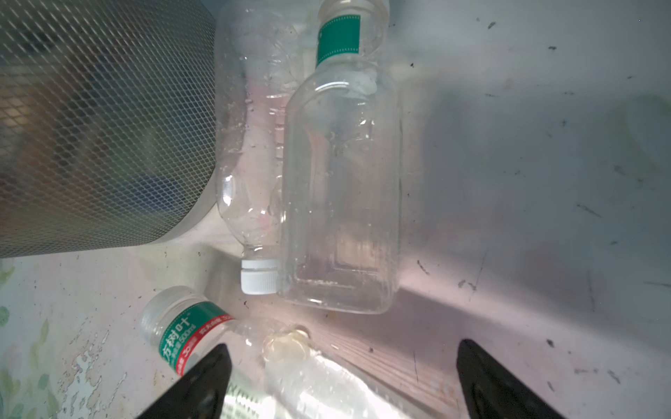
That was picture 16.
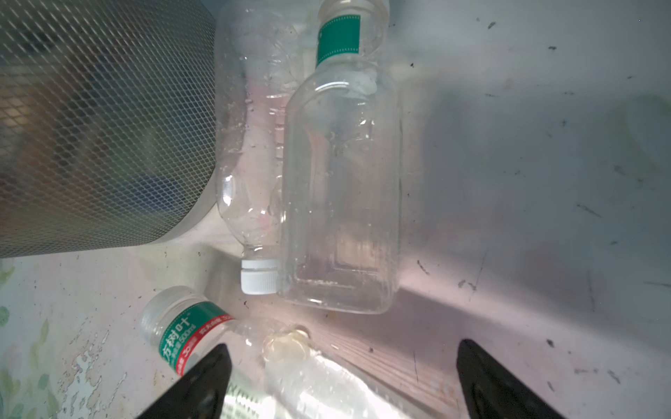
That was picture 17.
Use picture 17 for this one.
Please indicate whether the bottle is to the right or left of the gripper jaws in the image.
Left

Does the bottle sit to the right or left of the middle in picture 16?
Left

